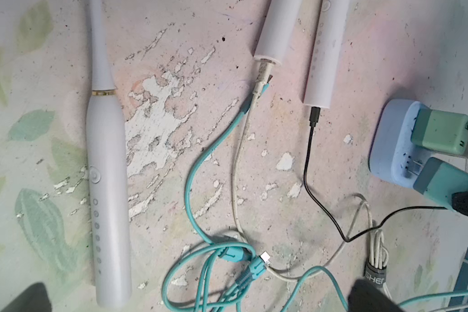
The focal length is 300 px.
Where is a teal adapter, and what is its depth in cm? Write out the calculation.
Location: (446, 184)
Edge pixels: (437, 204), (455, 167)
Apparent size = √((455 − 437)² + (204 − 167)²) = 41 px
True size ≈ 4.1 cm
Distance from the camera = focal length × true size ÷ apparent size = 300 × 4.1 ÷ 41 = 30.0 cm
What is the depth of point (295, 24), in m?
0.283
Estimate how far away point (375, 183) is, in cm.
39.5
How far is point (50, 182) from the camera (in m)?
0.193
